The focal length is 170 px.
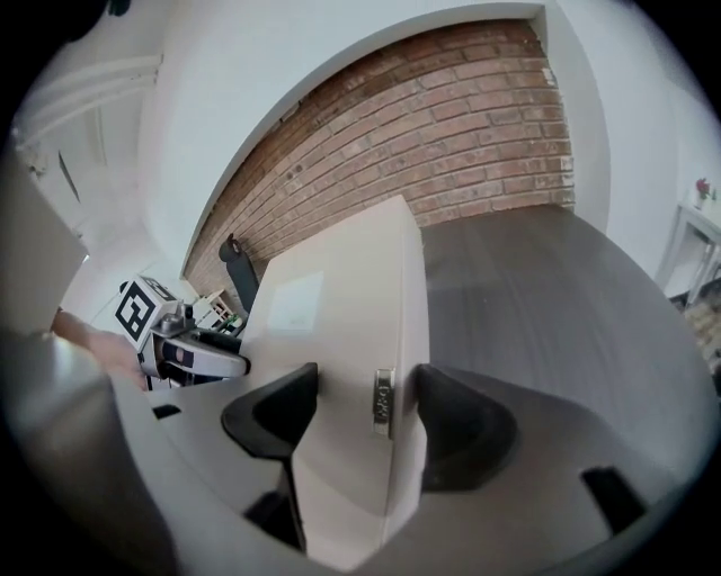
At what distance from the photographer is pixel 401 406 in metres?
0.072

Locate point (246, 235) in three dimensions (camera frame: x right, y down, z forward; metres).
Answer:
(-0.885, -0.358, 1.090)

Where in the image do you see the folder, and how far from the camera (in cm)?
[348, 303], 10.7 cm

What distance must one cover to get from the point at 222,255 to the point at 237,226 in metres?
0.261

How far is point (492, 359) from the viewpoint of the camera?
7.62 inches

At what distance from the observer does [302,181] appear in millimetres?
706

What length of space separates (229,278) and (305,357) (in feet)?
7.143

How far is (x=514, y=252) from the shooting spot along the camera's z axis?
1.071ft

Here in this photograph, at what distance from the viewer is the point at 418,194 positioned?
58.7cm

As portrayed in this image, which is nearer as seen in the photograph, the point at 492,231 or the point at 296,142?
the point at 492,231

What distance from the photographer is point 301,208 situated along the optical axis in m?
0.801

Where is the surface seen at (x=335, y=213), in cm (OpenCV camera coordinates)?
(-14.0, -33.3, 76.0)

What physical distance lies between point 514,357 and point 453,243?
1.215 ft

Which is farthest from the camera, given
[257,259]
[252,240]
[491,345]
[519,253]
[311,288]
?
[257,259]

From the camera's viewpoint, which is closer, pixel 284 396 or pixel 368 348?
pixel 284 396

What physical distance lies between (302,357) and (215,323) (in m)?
1.934

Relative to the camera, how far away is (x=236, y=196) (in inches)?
35.00

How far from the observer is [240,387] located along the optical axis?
0.446 feet
